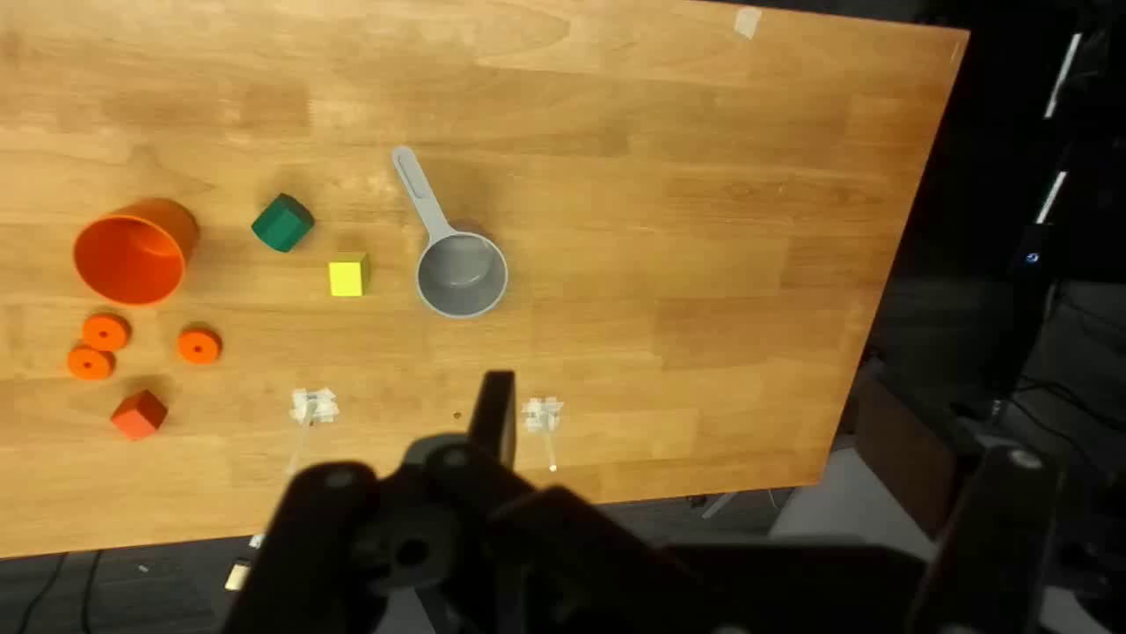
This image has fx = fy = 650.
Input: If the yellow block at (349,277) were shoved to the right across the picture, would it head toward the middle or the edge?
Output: The middle
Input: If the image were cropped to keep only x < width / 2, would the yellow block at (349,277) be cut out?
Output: No
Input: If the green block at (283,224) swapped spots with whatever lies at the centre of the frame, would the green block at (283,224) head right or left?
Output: Right
